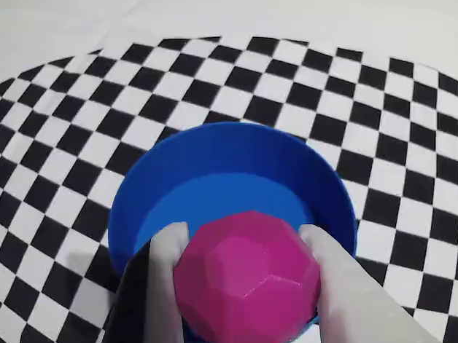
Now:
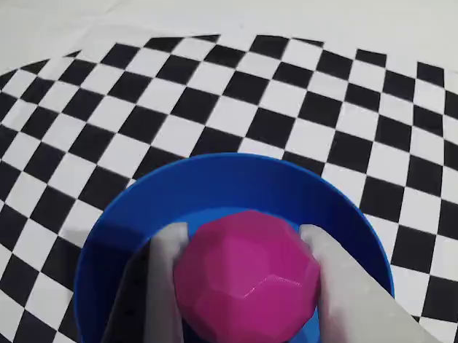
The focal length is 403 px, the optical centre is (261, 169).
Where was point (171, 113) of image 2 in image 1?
[182, 100]
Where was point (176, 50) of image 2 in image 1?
[185, 49]
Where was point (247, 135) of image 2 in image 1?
[244, 117]
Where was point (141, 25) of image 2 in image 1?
[154, 28]
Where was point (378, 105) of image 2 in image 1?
[353, 94]
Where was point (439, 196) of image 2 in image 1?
[404, 166]
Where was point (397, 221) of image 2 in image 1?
[366, 185]
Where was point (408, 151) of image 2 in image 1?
[377, 130]
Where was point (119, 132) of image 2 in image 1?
[139, 115]
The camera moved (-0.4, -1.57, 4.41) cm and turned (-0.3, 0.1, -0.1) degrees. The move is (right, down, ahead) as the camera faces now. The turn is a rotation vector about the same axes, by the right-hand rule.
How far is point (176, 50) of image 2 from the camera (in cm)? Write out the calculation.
Same point in image 1: (185, 49)
Lens distortion: too large to triangulate
Depth by eye ≈ 22.3 cm
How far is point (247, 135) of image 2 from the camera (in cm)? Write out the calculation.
Same point in image 1: (244, 117)
Lens distortion: small
Without the rotation = (244, 117) rotated by (0.3, -0.1, 0.1) degrees = (243, 115)
Parallax in y = 115 - 135 = -20 px
Pixels from centre = 115 - 169 = -54 px
Depth = (focal length * move down - pixels from centre * move ahead) / parallax = (403 * (-1.57) - (-54) * 4.41) / (-20) = (-632.71 - (-238.14)) / (-20) = -394.57 / (-20) = 19.7 cm
